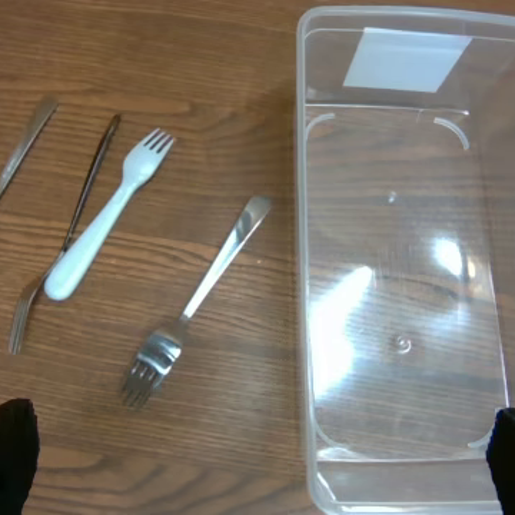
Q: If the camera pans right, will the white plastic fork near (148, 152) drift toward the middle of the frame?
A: No.
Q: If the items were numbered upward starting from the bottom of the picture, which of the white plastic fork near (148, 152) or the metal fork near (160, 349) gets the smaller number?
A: The metal fork.
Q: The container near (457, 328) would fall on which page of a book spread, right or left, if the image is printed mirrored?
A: Left.
